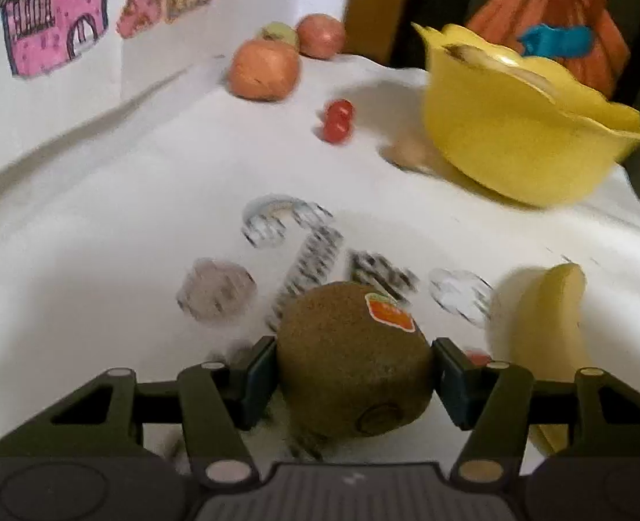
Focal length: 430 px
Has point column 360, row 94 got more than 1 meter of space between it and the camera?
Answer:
no
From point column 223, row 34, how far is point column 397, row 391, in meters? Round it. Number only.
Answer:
0.38
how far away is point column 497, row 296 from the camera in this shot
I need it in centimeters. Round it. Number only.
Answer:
23
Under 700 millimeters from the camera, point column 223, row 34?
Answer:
yes
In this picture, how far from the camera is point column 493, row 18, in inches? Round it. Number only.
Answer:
29
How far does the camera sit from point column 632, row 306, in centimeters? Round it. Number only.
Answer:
25
